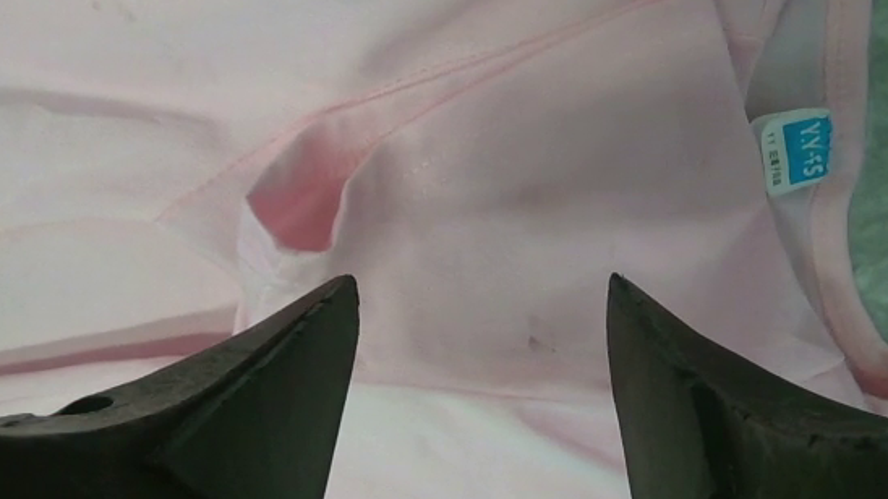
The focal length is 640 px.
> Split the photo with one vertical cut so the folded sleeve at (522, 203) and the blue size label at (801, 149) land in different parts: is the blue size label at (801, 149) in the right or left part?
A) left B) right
B)
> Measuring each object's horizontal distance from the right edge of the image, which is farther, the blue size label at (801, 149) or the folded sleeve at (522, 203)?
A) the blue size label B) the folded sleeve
B)
